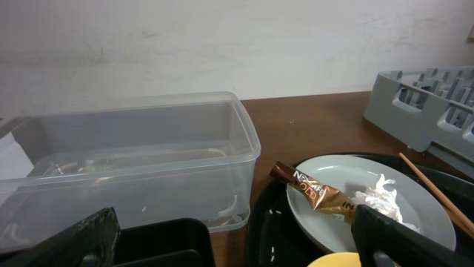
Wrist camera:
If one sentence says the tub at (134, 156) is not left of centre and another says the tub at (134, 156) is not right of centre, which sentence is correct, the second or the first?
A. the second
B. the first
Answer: A. the second
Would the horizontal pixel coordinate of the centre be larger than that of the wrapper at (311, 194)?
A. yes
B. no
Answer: B. no
